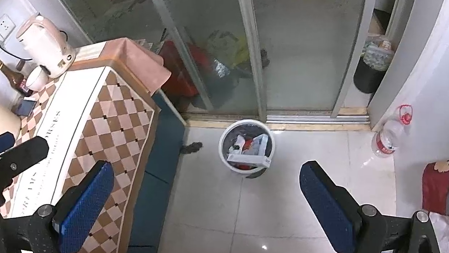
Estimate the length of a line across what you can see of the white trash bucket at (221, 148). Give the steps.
Actual span ≈ 28.2 cm
Opposite edges: (220, 138), (273, 156)
Span in the image = √((273 − 220)² + (156 − 138)²) = 56 px
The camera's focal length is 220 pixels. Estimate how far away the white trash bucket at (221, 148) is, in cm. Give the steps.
Distance from the camera = focal length × actual span / span in the image = 220 × 28.2 / 56 = 110.8 cm
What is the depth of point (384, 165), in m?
1.023
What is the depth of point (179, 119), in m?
1.265
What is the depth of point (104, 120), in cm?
65.4
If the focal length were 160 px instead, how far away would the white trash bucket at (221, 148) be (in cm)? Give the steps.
Distance from the camera = focal length × actual span / span in the image = 160 × 28.2 / 56 = 80.6 cm
